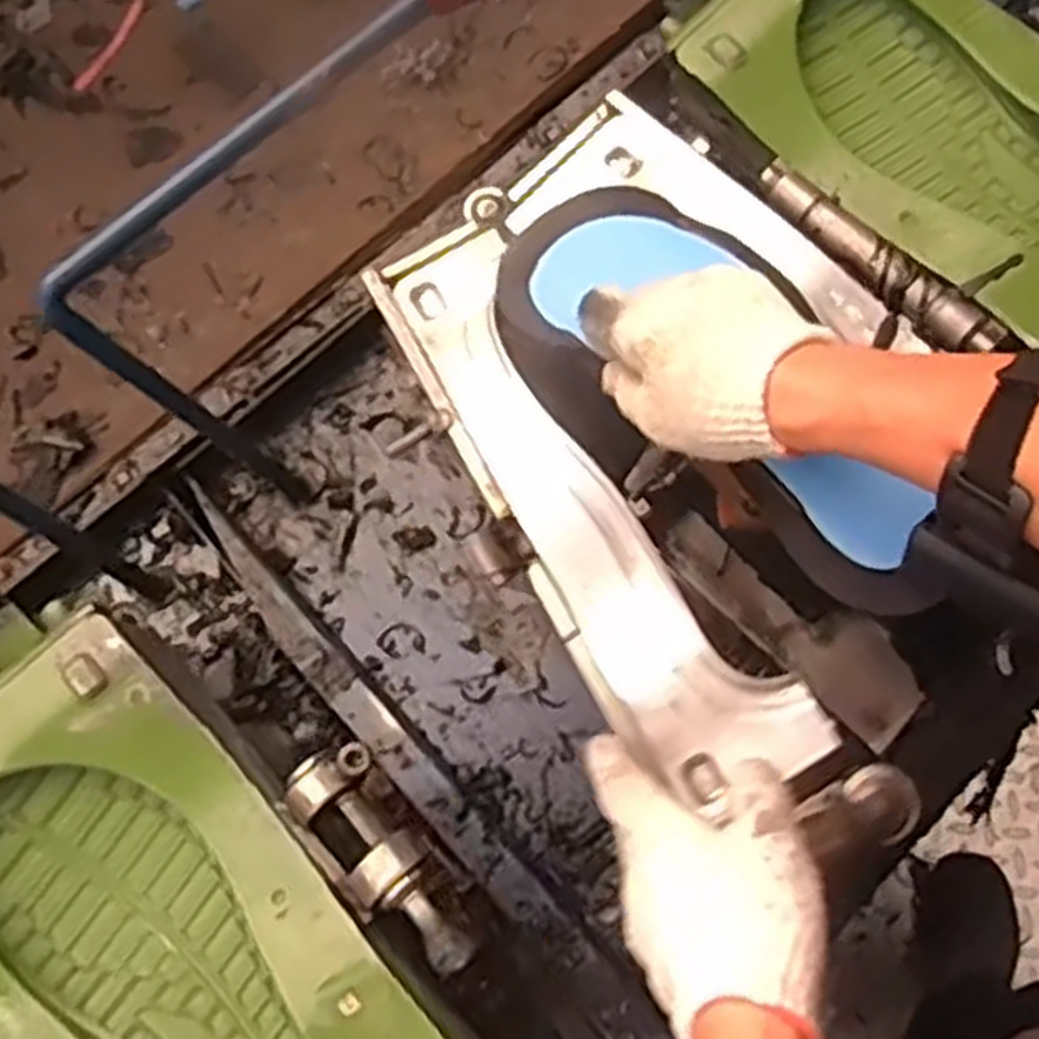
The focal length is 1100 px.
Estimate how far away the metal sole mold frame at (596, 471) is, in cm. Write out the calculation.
Opposite edges: (554, 149), (884, 751)
Physical size ≈ 38.2 cm
Size in the image = √((884 − 554)² + (751 − 149)²) = 687 px
Depth = focal length × physical size / size in the image = 1100 × 38.2 / 687 = 61.2 cm
